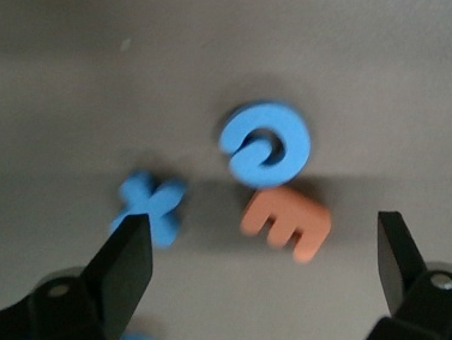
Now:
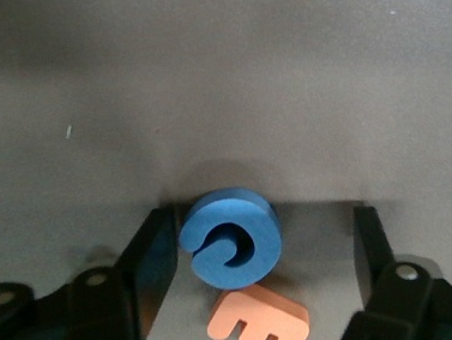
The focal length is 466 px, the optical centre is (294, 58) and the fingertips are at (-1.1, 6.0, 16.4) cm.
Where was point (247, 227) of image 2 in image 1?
[280, 132]
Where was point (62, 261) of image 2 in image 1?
[113, 163]
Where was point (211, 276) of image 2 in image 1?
[246, 177]
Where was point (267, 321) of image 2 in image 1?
[294, 217]
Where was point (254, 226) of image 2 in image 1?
[287, 131]
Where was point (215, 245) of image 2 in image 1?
[251, 147]
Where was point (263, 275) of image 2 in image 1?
[292, 176]
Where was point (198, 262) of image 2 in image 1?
[235, 163]
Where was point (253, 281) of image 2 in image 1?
[283, 181]
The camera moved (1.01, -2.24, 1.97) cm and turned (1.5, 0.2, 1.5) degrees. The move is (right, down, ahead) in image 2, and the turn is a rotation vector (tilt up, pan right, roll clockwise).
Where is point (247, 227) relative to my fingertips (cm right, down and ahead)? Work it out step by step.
Match in image 1: (280, 132)
Lens distortion: small
Corrected for the turn = (280, 132) rotated by (-1.5, -0.2, -1.5) degrees = (280, 145)
Disparity in y = 145 − 227 = -82 px
Pixels from centre = 145 − 58 = 87 px
Depth = (focal length × move down − pixels from centre × move ahead) / disparity = (466 × (-2.24) − 87 × 1.97) / (-82) = (-1043.84 − 171.39) / (-82) = -1215.23 / (-82) = 14.8 cm
Right of the camera = (x − centre x) × depth / focal length = (247 − 294) × 14.8 / 466 = -1.5 cm
Down from the camera = (y − centre y) × depth / focal length = (227 − 58) × 14.8 / 466 = 5.4 cm
From the fingertips = (right, down, depth) − fingertips = (-1.5, 5.4, 14.8) − (-1.1, 6.0, 16.4) = (-0.4, -0.6, -1.6) cm
Between the fingers? yes
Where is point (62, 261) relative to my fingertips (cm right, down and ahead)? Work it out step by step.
Match in image 1: (113, 163)
Lens distortion: small
Corrected for the turn = (113, 163) rotated by (-1.5, -0.2, -1.5) degrees = (113, 181)
Disparity in y = 181 − 261 = -80 px
Pixels from centre = 181 − 58 = 123 px
Depth = (focal length × move down − pixels from centre × move ahead) / disparity = (466 × (-2.24) − 123 × 1.97) / (-80) = (-1043.84 − 242.31) / (-80) = -1286.15 / (-80) = 16.1 cm
Right of the camera = (x − centre x) × depth / focal length = (62 − 294) × 16.1 / 466 = -8.0 cm
Down from the camera = (y − centre y) × depth / focal length = (261 − 58) × 16.1 / 466 = 7.0 cm
From the fingertips = (right, down, depth) − fingertips = (-8.0, 7.0, 16.1) − (-1.1, 6.0, 16.4) = (-6.9, 1.0, -0.3) cm
Between the fingers? no
